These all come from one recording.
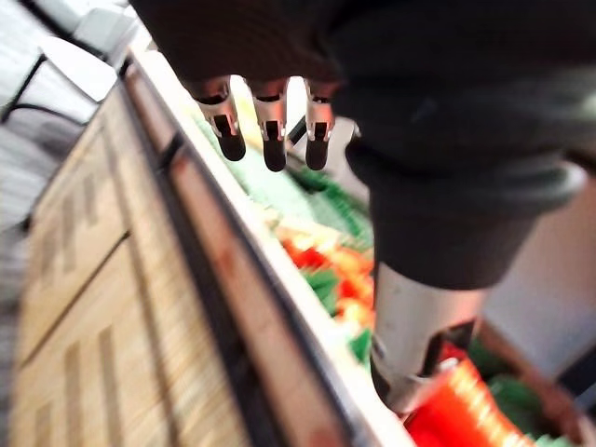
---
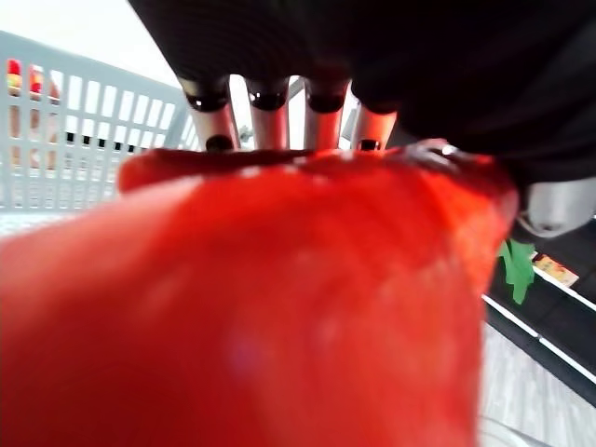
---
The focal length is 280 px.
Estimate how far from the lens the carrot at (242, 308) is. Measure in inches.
1.7 inches
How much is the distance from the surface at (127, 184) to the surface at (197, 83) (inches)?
1.1 inches
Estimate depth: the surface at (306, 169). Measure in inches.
2.3 inches
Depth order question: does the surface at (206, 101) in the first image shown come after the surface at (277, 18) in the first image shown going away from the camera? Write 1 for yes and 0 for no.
1
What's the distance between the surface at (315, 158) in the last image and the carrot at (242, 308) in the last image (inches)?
1.5 inches
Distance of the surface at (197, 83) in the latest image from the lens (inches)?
2.6 inches
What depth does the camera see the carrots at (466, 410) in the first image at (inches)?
6.5 inches
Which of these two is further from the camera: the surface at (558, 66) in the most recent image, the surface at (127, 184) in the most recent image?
the surface at (127, 184) in the most recent image
